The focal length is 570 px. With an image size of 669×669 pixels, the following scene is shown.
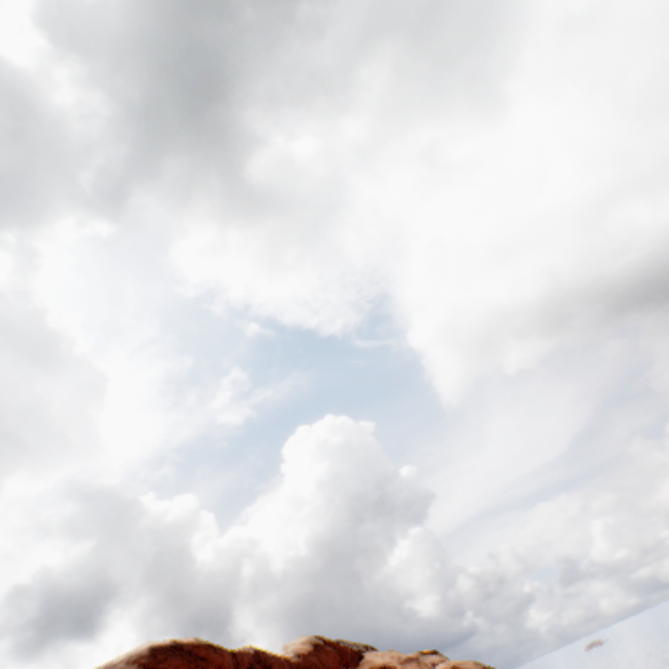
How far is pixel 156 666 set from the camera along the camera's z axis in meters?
23.7

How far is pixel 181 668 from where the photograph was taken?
23.9 m

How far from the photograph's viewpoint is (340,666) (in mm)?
33033

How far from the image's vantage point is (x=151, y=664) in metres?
23.7

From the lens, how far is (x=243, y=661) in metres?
27.1
